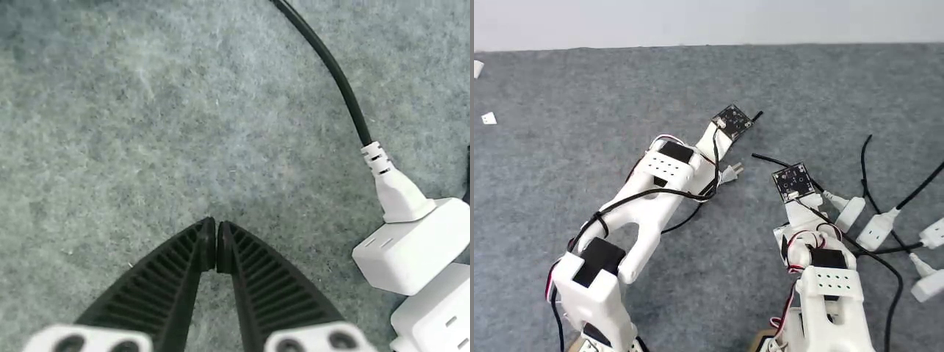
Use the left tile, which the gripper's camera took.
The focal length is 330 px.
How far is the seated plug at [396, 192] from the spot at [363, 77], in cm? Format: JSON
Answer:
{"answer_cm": 6.3}
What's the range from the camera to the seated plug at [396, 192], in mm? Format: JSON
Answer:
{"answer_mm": 150}
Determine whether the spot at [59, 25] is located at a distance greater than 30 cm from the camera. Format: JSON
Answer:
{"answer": false}
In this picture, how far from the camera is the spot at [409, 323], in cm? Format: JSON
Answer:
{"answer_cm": 15.1}
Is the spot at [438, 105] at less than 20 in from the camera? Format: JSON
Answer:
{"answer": true}
